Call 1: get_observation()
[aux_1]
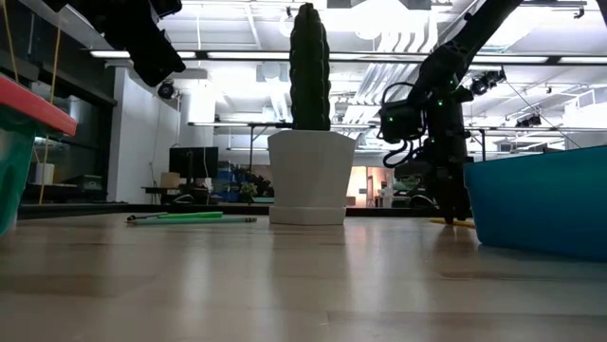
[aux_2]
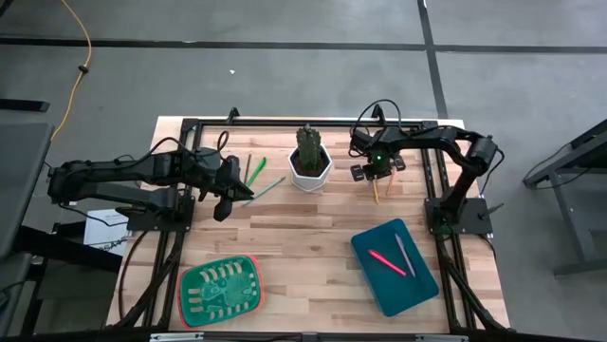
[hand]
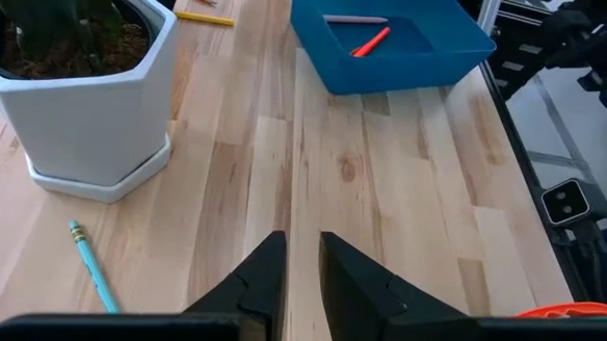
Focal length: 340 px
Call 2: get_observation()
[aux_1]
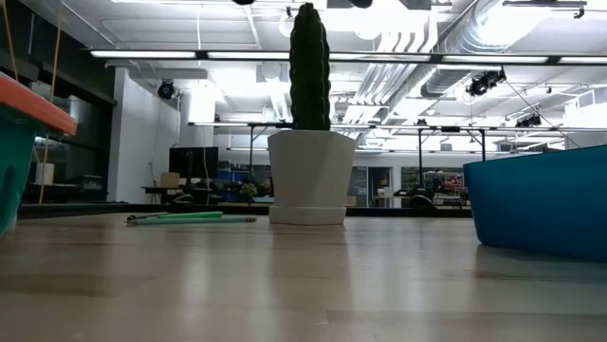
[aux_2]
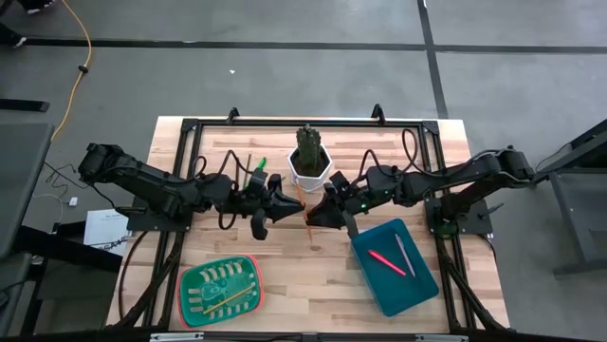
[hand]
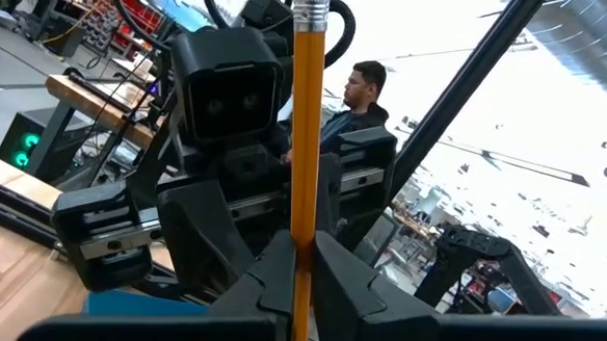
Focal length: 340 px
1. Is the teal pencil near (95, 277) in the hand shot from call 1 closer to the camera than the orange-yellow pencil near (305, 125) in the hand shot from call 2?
nope
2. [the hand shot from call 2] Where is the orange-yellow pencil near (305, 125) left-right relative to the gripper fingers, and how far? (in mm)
left: 3 millimeters
